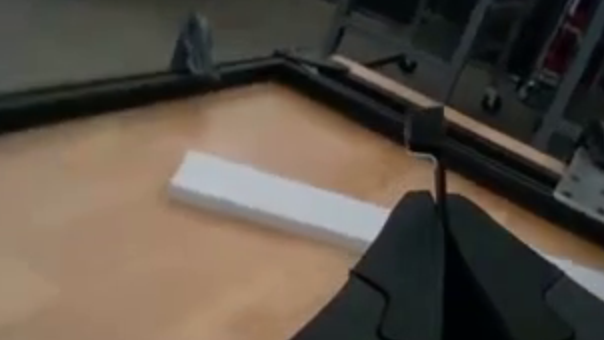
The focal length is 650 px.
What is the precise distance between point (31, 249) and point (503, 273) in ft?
0.914

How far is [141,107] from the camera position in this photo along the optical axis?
1.572ft

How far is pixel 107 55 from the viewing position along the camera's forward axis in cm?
253.5

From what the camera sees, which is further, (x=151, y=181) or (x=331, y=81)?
(x=331, y=81)

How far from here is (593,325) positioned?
6.2cm

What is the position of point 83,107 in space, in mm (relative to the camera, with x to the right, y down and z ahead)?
(-139, -41, 434)

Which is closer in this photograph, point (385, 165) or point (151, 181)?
point (151, 181)

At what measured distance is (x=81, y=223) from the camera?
13.34 inches

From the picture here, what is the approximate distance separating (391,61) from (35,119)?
3.122m

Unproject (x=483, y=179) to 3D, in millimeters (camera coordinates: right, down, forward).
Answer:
(155, 8, 543)

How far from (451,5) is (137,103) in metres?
3.234

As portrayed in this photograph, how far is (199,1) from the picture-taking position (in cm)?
360.1

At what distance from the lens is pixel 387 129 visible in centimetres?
57.9

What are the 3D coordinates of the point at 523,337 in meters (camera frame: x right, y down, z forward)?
(0.022, 0.016, 0.062)

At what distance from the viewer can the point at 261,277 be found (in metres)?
0.343

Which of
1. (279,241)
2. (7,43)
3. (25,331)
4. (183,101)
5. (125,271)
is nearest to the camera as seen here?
(25,331)

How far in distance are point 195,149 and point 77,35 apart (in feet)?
7.753

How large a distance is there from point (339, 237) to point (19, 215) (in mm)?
169

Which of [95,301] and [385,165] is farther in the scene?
[385,165]

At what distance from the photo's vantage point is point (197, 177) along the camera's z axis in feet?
1.299

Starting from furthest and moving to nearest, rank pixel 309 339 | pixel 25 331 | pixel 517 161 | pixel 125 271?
pixel 517 161, pixel 125 271, pixel 25 331, pixel 309 339

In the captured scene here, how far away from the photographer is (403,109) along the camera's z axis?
607 mm
